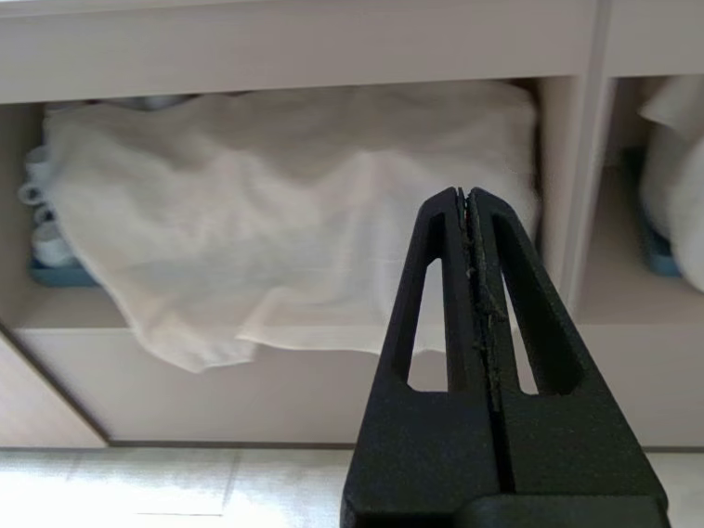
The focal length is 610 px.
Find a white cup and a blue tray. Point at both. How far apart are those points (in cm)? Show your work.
White cup: at (51, 248), depth ≈ 92.9 cm
Blue tray: at (658, 248), depth ≈ 88.4 cm
Difference across the image ≈ 91.8 cm
Depth difference = 92.9 − 88.4 = 4.5 cm
Straight-line distance = √(difference across the image² + depth difference²) = √(91.8² + 4.5²) = 91.9 cm
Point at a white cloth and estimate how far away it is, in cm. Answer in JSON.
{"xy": [241, 197], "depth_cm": 82.8}
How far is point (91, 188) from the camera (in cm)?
86.8
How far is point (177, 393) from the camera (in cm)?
102.2
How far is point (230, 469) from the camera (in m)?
1.15
